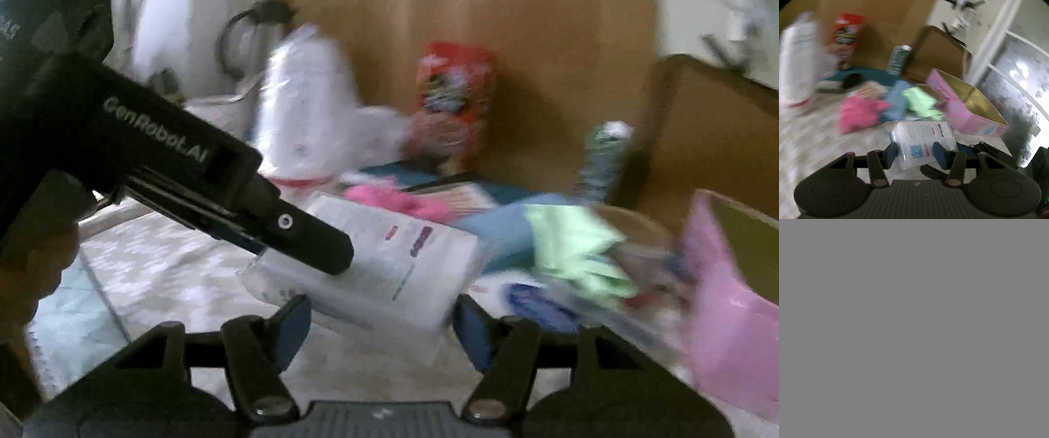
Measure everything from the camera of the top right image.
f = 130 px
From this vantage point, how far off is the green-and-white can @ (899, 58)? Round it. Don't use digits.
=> Forty-three centimetres
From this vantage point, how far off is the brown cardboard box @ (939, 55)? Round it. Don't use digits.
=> Fifty-three centimetres
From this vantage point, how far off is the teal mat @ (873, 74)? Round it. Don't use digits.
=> Forty-one centimetres
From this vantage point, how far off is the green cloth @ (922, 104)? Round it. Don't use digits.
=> Twenty-eight centimetres
